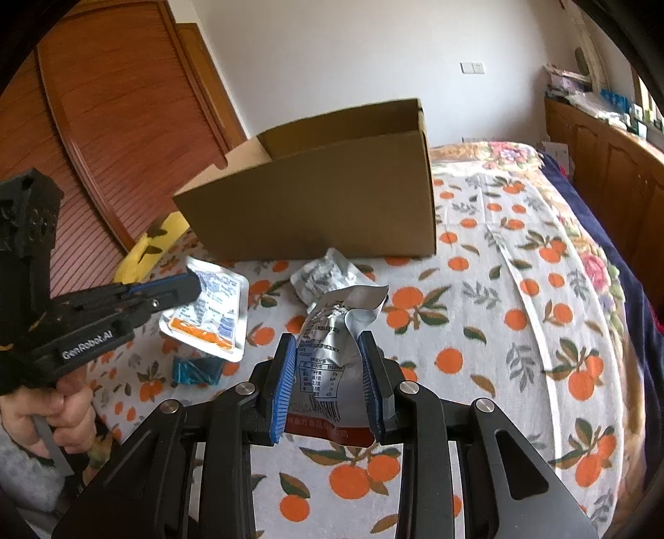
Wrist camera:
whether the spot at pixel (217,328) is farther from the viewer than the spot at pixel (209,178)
no
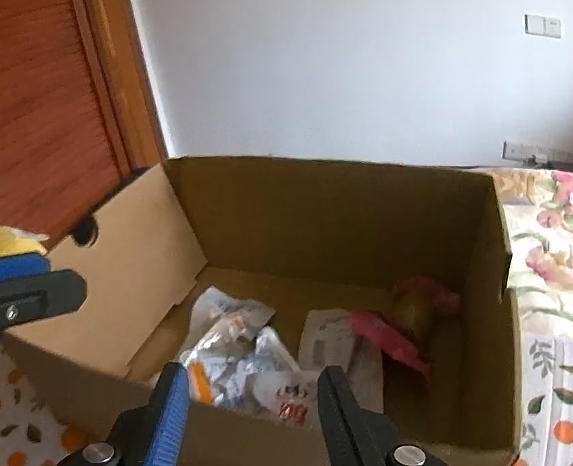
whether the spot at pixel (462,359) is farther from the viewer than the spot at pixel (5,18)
no
